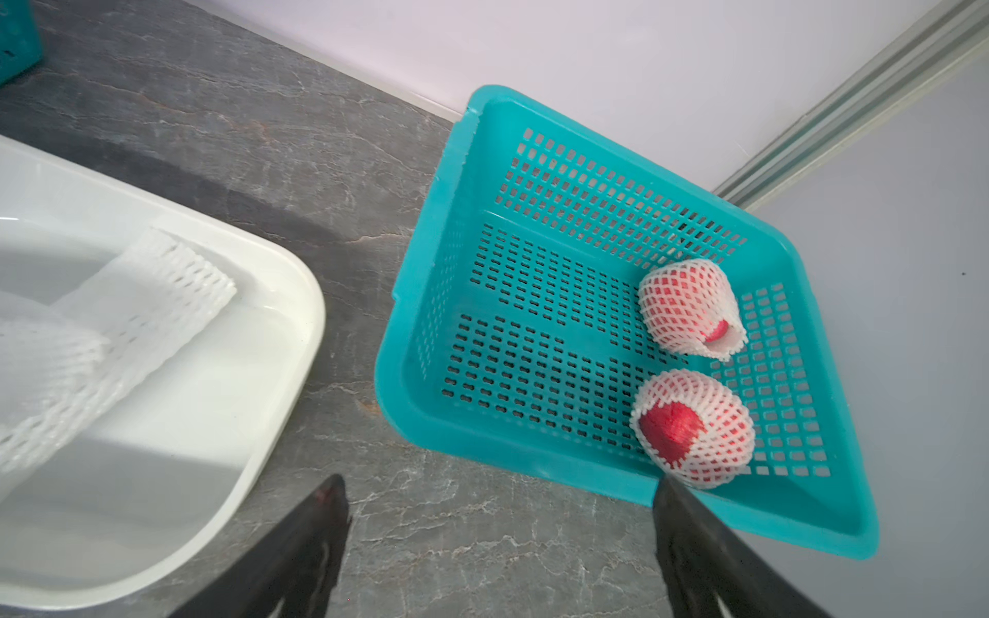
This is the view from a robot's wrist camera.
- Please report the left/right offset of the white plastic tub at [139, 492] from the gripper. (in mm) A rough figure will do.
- Probably 199 mm to the left.
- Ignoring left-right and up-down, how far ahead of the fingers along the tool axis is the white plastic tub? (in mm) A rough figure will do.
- Estimated 63 mm.
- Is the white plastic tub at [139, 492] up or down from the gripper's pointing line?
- The gripper should go down.
